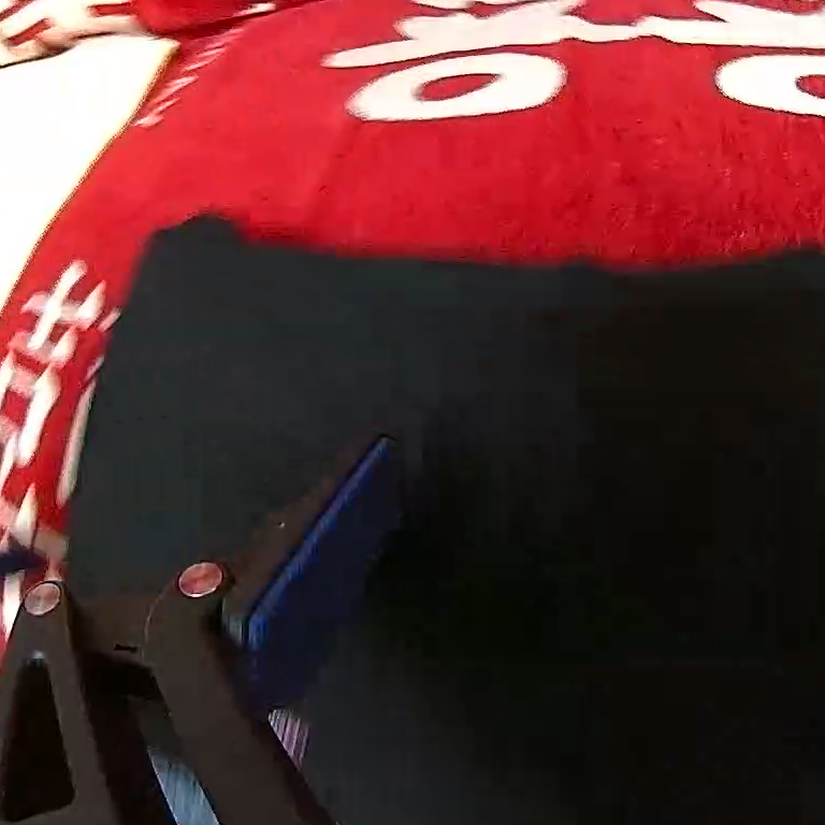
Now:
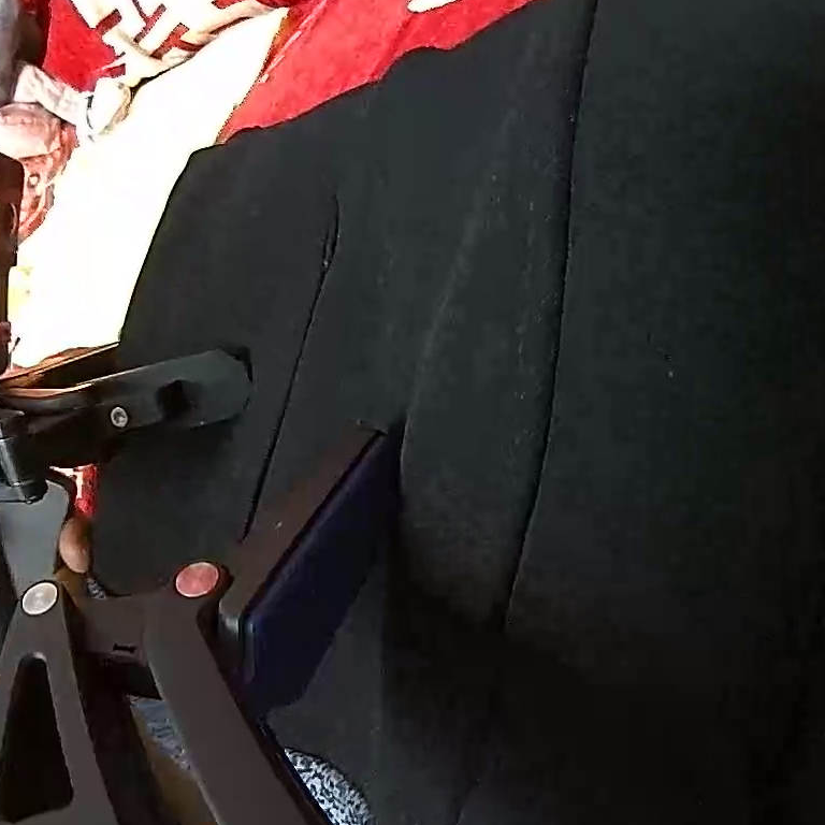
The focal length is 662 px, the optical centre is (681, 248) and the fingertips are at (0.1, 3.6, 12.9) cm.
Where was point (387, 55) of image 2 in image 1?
[337, 161]
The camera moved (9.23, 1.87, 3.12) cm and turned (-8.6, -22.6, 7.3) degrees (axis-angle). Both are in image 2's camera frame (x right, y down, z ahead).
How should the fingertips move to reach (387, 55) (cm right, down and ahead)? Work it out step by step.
In image 1: (337, 161)
Lens distortion: large, but it has little effect on this depth
With the camera's turn undone = (337, 161) rotated by (8.6, 22.6, -7.3) degrees = (607, 98)
Shift in x = 607 − 387 = 220 px
Pixels from centre = 607 − 681 = -74 px
Depth = (focal length × move right − pixels from centre × move ahead) ÷ shift = (662 × 9.23 − (-74) × 3.12) ÷ 220 = (6110.26 − (-230.88)) ÷ 220 = 6341.14 ÷ 220 = 28.8 cm
Right of the camera ≈ -14.2 cm
Down from the camera ≈ -9.4 cm
Offset = (right, down, depth) − fingertips = (-14.2, -9.4, 28.8) − (0.1, 3.6, 12.9) = (-14.3, -13.0, 15.9) cm
Between the fingers? no
